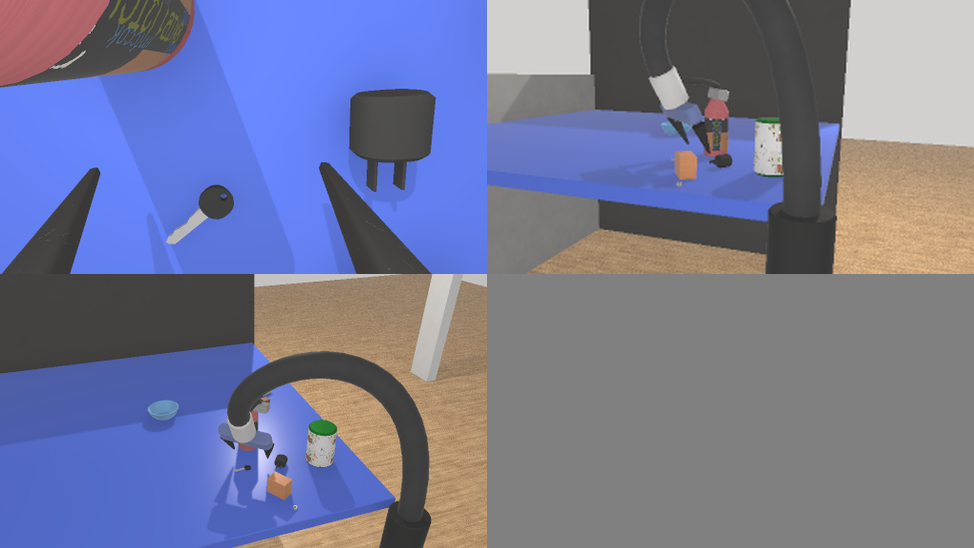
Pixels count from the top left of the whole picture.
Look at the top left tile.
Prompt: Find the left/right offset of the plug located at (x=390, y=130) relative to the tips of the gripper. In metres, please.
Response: right: 0.074

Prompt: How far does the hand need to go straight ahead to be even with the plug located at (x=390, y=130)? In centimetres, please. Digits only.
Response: 0.5

